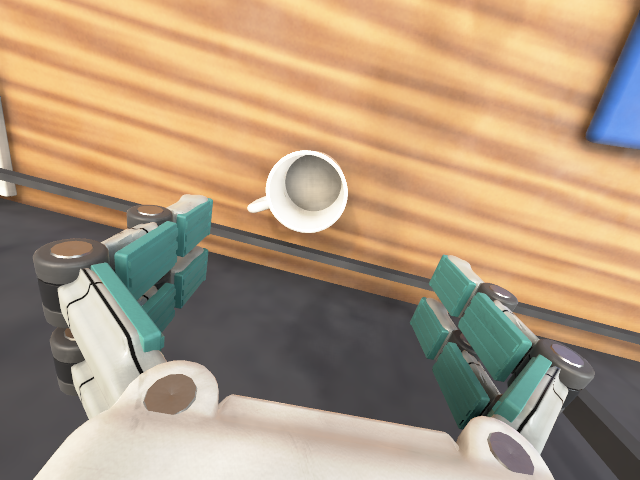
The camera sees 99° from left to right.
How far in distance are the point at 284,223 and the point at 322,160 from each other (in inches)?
4.47

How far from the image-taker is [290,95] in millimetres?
349

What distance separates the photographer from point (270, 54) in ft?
1.100

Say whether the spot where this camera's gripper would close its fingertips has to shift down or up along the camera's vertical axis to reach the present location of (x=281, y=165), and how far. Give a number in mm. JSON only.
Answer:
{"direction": "up", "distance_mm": 97}

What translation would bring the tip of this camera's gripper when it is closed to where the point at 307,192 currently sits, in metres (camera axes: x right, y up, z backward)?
(-0.018, 0.081, -0.234)

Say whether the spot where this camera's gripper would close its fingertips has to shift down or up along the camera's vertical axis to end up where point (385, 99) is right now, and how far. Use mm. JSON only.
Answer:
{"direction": "up", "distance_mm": 191}

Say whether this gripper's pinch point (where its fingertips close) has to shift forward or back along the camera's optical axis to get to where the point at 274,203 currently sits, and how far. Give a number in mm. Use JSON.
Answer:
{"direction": "forward", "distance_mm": 167}

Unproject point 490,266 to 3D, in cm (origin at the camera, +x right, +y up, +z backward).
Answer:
(25.4, -4.0, -40.6)

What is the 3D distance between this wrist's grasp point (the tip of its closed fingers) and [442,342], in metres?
0.071

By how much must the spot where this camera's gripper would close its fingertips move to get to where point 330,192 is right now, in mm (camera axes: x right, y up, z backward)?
(14, 81, -232)

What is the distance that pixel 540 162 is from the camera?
0.355m

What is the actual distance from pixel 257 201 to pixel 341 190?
0.361 feet

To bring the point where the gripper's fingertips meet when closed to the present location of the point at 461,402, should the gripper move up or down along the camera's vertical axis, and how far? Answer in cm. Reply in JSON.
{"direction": "down", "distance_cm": 5.0}

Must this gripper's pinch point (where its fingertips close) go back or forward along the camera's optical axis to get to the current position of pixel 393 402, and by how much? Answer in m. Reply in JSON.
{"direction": "forward", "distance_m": 0.100}

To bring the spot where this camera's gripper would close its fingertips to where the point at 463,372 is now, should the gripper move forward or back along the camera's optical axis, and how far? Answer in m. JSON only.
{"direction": "back", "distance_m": 0.037}

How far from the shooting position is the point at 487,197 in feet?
1.227

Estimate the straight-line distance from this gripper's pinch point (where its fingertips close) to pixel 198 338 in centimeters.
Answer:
18.1

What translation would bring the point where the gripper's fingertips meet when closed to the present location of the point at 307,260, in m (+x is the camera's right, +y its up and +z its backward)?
(-0.020, -0.017, -0.274)

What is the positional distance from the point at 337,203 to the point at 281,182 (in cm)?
7.8

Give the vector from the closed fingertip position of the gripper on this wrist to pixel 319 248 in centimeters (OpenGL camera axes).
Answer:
(-0.1, 0.1, -26.6)
